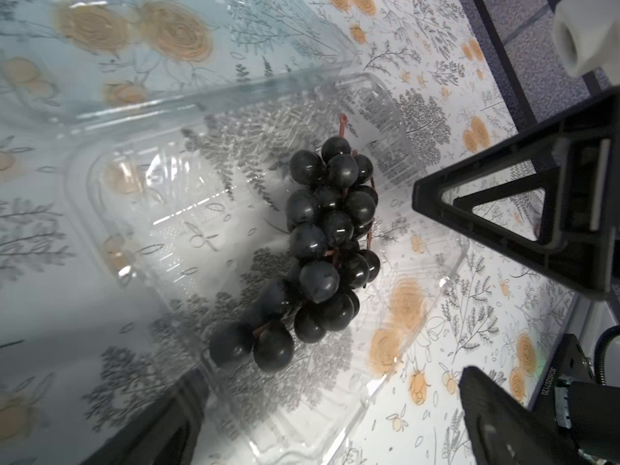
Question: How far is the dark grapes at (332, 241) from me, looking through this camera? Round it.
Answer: 0.14 meters

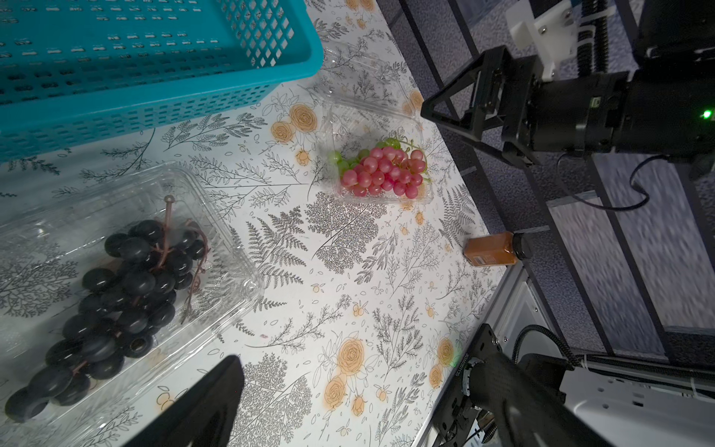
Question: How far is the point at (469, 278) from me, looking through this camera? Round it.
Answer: 0.48 meters

